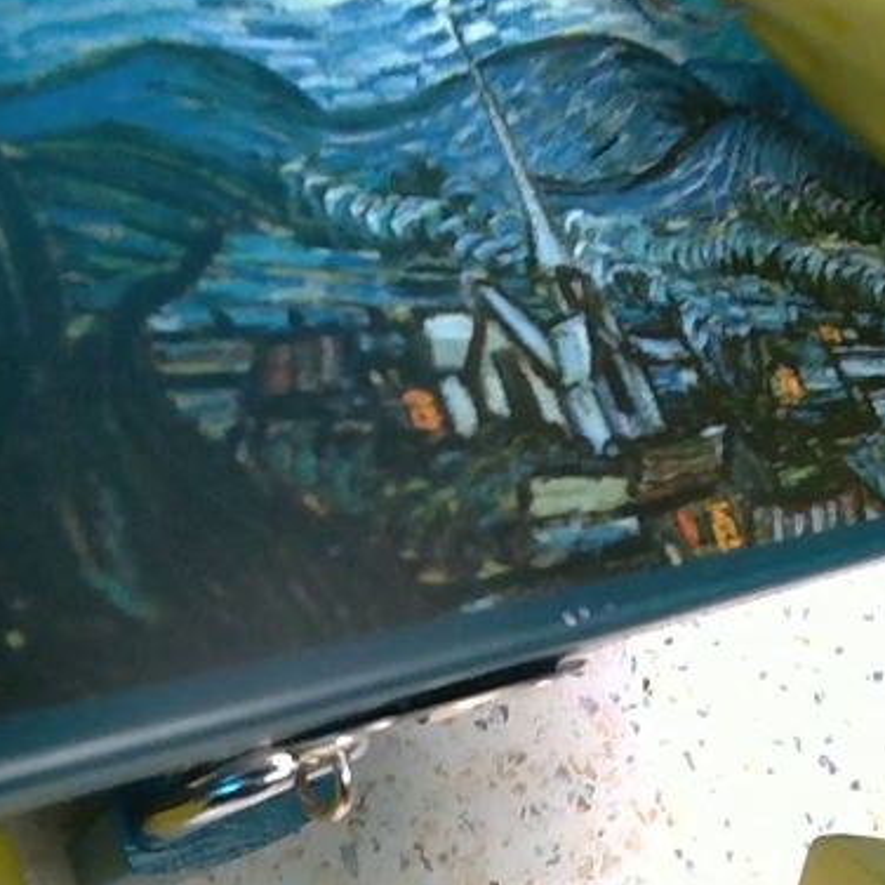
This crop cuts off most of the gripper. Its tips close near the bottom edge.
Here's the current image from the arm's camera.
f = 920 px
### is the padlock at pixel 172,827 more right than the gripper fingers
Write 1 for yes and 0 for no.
0

